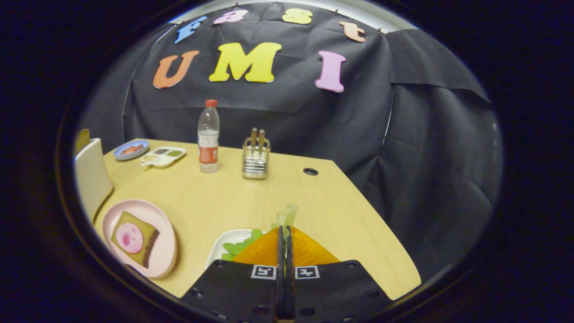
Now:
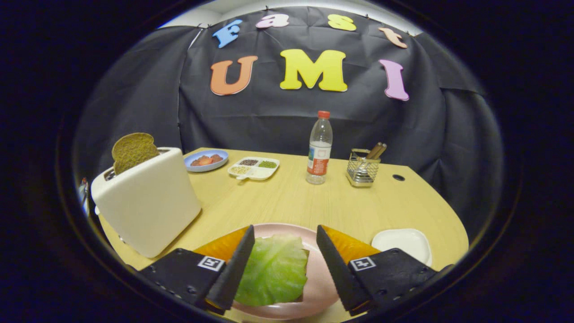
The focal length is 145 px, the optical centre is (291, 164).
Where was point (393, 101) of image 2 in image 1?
[324, 92]
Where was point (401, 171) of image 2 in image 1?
[318, 165]
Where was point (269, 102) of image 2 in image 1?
[196, 94]
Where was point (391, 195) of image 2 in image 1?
[286, 189]
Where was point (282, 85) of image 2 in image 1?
[211, 77]
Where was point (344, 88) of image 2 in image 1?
[270, 79]
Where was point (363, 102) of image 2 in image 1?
[287, 93]
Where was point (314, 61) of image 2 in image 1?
[246, 53]
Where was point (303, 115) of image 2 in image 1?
[225, 106]
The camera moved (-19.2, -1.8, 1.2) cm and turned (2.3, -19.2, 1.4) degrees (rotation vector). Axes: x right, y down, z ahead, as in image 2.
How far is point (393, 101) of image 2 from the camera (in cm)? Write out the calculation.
In image 1: (324, 92)
Lens distortion: too large to triangulate
Depth by eye ≈ 58.4 cm
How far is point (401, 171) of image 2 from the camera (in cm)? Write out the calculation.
In image 1: (318, 165)
Lens distortion: too large to triangulate
Depth by eye ≈ 52.6 cm
